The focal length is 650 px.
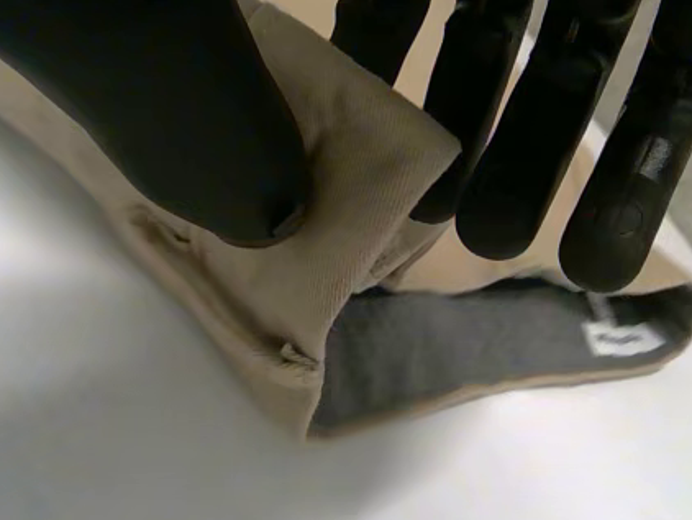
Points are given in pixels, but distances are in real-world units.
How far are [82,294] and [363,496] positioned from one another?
0.088 metres

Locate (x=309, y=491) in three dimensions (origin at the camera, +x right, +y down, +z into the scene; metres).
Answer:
(-0.009, 0.059, 0.164)

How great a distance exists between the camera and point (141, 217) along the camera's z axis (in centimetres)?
16.8

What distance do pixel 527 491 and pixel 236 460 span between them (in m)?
0.110

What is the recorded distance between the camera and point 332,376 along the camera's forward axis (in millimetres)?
192

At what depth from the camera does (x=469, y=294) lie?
0.261 metres

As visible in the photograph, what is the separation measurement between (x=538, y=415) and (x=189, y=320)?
14.5cm

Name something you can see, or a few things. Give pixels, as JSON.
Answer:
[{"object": "white label", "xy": [619, 338]}]

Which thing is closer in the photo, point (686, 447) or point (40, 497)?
point (40, 497)

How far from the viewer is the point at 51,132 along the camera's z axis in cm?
17.0

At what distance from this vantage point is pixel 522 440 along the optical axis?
9.08 inches

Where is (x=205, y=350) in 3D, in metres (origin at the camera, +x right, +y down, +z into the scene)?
(-0.036, 0.024, 0.172)

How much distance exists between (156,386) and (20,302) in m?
0.035

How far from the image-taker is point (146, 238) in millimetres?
168

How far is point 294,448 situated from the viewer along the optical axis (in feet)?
0.555

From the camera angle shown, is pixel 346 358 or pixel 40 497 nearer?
pixel 40 497

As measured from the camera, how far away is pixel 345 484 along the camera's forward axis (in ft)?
0.564
